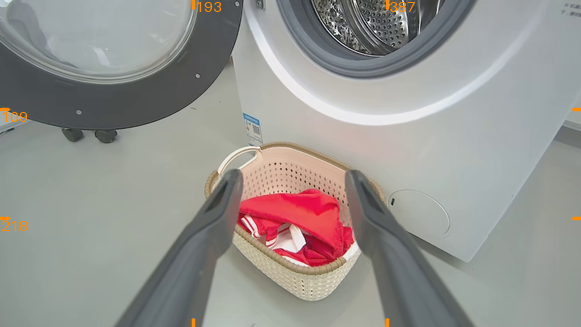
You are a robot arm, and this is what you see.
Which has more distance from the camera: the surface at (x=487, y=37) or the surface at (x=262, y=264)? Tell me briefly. Probably the surface at (x=262, y=264).
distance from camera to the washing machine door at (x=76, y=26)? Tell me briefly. It's about 12.6 inches away.
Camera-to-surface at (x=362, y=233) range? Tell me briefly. Maybe 3.5 inches.
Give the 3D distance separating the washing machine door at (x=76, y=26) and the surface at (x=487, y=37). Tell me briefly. That's roughly 19.8 inches.
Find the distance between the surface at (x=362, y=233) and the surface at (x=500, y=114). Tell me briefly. 12.2 inches
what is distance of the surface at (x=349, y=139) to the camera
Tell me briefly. 18.3 inches, roughly.
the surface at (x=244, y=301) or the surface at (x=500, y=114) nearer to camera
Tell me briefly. The surface at (x=500, y=114) is in front.
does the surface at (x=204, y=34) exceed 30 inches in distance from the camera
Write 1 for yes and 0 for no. 0
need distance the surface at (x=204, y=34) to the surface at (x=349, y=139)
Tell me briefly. Approximately 11.9 inches.
